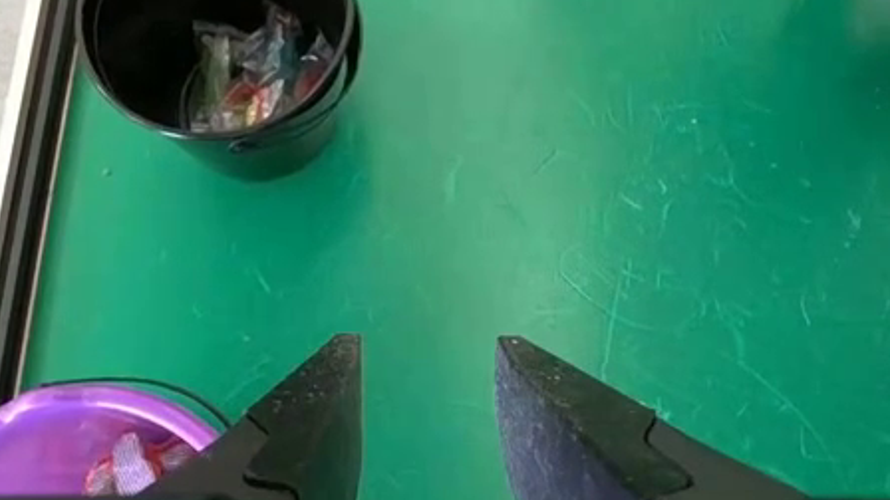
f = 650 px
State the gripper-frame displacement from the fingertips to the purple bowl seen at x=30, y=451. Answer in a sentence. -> Relative to the jaws and in their own frame, the purple bowl seen at x=30, y=451 is 170 mm left, 134 mm down and 150 mm forward.
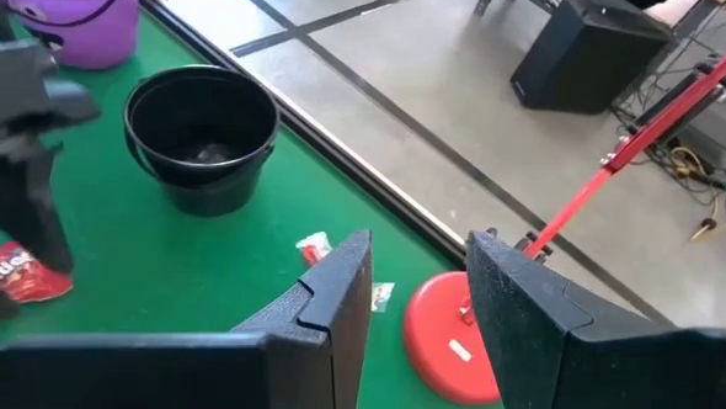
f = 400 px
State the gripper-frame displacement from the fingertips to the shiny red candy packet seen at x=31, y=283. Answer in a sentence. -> Relative to the jaws and in their own frame, the shiny red candy packet seen at x=31, y=283 is 341 mm left, 157 mm down and 211 mm forward.
